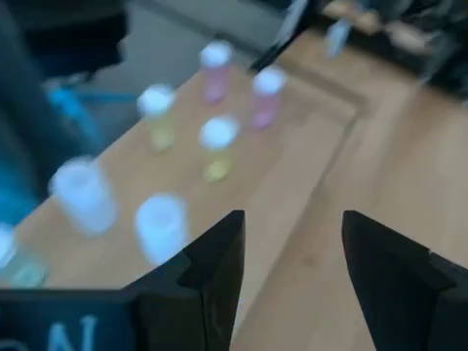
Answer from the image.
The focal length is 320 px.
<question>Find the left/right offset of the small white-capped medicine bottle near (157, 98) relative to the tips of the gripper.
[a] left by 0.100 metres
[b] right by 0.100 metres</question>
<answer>a</answer>
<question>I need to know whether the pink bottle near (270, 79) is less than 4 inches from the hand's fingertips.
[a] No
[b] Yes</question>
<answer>a</answer>
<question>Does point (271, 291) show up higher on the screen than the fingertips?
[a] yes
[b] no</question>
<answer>b</answer>
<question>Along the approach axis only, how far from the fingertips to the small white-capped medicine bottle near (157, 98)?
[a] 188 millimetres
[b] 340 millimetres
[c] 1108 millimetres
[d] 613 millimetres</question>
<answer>a</answer>
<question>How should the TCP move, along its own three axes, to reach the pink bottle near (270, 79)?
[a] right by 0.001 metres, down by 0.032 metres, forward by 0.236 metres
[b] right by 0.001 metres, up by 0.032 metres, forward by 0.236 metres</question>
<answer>b</answer>
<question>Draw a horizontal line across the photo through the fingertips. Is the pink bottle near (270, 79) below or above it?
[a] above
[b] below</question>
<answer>a</answer>
